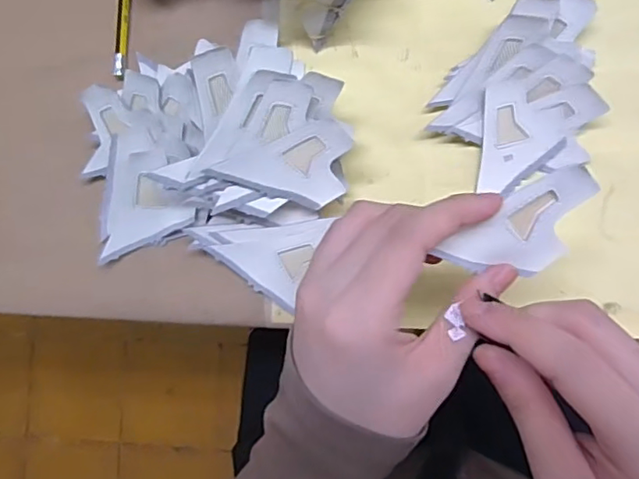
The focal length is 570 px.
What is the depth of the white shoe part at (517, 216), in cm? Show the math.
Opposite edges: (451, 264), (585, 167)
Actual size: about 7.0 cm
Size in the image = sqrt((585 - 451)^2 + (264 - 167)^2) = 165 px
Distance from the camera = focal length * actual size / size in the image = 570 * 7.0 / 165 = 24.2 cm
